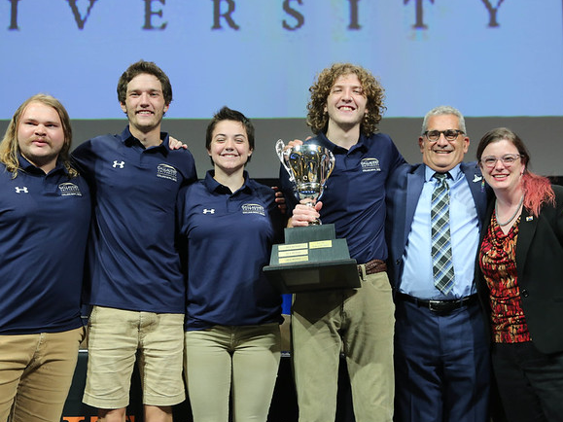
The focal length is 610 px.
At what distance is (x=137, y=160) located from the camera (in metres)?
2.87

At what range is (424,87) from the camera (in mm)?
4190

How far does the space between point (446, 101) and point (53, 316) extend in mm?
2901

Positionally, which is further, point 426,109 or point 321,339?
point 426,109

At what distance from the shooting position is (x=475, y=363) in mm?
2755

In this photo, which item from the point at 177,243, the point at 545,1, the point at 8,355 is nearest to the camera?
the point at 8,355

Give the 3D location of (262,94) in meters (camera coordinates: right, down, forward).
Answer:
(-0.13, -0.81, 4.25)

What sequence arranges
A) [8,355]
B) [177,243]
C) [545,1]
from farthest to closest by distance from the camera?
[545,1]
[177,243]
[8,355]

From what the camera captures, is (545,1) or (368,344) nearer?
(368,344)

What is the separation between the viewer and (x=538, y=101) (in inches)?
163

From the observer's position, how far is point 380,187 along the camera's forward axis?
288 cm

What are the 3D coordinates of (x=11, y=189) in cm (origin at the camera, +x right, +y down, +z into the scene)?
(-112, -9, 256)

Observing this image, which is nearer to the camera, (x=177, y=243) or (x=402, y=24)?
(x=177, y=243)

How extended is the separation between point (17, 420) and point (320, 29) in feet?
9.93

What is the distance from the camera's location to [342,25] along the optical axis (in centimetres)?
421

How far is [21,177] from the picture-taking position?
2.61m

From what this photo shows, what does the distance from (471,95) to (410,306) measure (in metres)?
1.94

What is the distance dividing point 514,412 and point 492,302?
1.56 ft

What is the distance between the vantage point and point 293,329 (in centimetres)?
271

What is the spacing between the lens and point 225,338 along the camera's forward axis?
2.70 m

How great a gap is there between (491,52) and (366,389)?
103 inches

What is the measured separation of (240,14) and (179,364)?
2563mm

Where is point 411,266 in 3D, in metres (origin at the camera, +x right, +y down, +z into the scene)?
(0.61, 0.26, 2.84)
